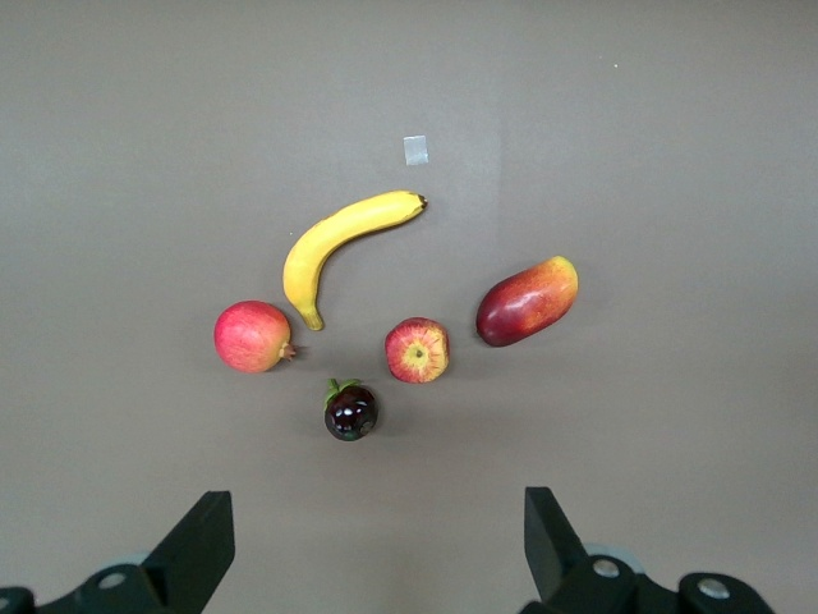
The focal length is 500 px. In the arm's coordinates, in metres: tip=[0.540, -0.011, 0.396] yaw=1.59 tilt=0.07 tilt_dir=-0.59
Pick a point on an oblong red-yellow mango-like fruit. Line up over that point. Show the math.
Oblong red-yellow mango-like fruit: pixel (534, 297)
Spot straight below the gripper: (417, 322)
Error right in the image ≈ 0.120 m
Error up in the image ≈ 0.026 m
Image right, in the arm's axes = (cos(yaw), sin(yaw)) = (cos(1.59), sin(1.59)) = (-0.019, 1.000)
Image up, in the arm's axes = (-sin(yaw), cos(yaw)) = (-1.000, -0.019)
Move = error right · image right + error up · image up = 0.120 · (-0.019, 1.000) + 0.026 · (-1.000, -0.019) = (-0.028, 0.120) m
Goal = tip + move = (0.540, -0.011) + (-0.028, 0.120) = (0.512, 0.109) m
Length of the move = √((-0.028)² + 0.120²) = 0.123 m
Lined up before moving (within 0.02 m)? 0.123 ≥ 0.02, so no
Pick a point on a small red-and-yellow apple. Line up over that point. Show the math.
Small red-and-yellow apple: pixel (416, 344)
Spot straight below the gripper: (417, 322)
Error right in the image ≈ -0.001 m
Error up in the image ≈ -0.021 m
Image right, in the arm's axes = (cos(yaw), sin(yaw)) = (cos(1.59), sin(1.59)) = (-0.019, 1.000)
Image up, in the arm's axes = (-sin(yaw), cos(yaw)) = (-1.000, -0.019)
Move = error right · image right + error up · image up = -0.001 · (-0.019, 1.000) + (-0.021) · (-1.000, -0.019) = (0.021, -0.001) m
Goal = tip + move = (0.540, -0.011) + (0.021, -0.001) = (0.561, -0.012) m
Length of the move = √(0.021² + (-0.001)²) = 0.021 m
Lined up before moving (within 0.02 m)? 0.021 ≥ 0.02, so no
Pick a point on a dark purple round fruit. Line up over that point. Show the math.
Dark purple round fruit: pixel (350, 409)
Spot straight below the gripper: (417, 322)
Error right in the image ≈ -0.072 m
Error up in the image ≈ -0.094 m
Image right, in the arm's axes = (cos(yaw), sin(yaw)) = (cos(1.59), sin(1.59)) = (-0.019, 1.000)
Image up, in the arm's axes = (-sin(yaw), cos(yaw)) = (-1.000, -0.019)
Move = error right · image right + error up · image up = -0.072 · (-0.019, 1.000) + (-0.094) · (-1.000, -0.019) = (0.095, -0.070) m
Goal = tip + move = (0.540, -0.011) + (0.095, -0.070) = (0.635, -0.081) m
Length of the move = √(0.095² + (-0.070)²) = 0.118 m
Lined up before moving (within 0.02 m)? 0.118 ≥ 0.02, so no
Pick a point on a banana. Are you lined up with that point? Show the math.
Banana: pixel (387, 210)
Spot straight below the gripper: (417, 322)
Error right in the image ≈ -0.030 m
Error up in the image ≈ 0.116 m
Image right, in the arm's axes = (cos(yaw), sin(yaw)) = (cos(1.59), sin(1.59)) = (-0.019, 1.000)
Image up, in the arm's axes = (-sin(yaw), cos(yaw)) = (-1.000, -0.019)
Move = error right · image right + error up · image up = -0.030 · (-0.019, 1.000) + 0.116 · (-1.000, -0.019) = (-0.115, -0.032) m
Goal = tip + move = (0.540, -0.011) + (-0.115, -0.032) = (0.425, -0.043) m
Length of the move = √((-0.115)² + (-0.032)²) = 0.119 m
Lined up (within 0.02 m)? 0.119 ≥ 0.02, so no
